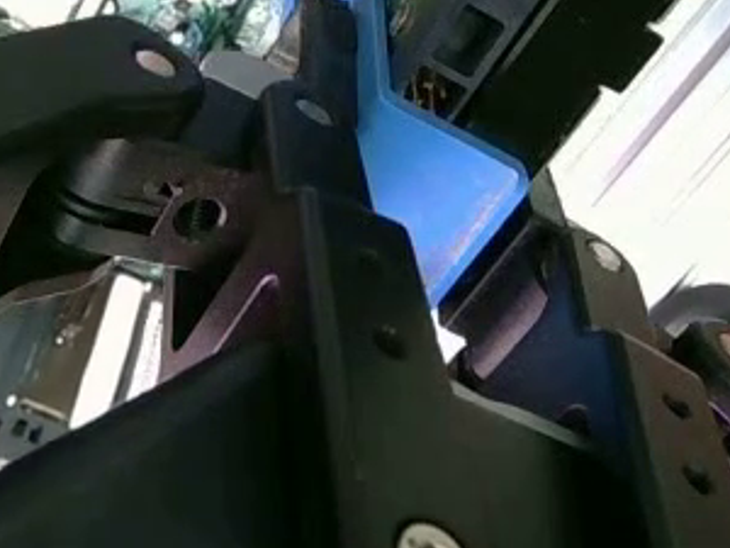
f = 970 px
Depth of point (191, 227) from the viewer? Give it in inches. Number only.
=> 4.5
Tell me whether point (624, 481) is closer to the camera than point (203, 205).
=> yes
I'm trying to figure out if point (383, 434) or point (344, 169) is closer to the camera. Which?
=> point (383, 434)
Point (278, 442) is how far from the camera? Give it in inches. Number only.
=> 3.2
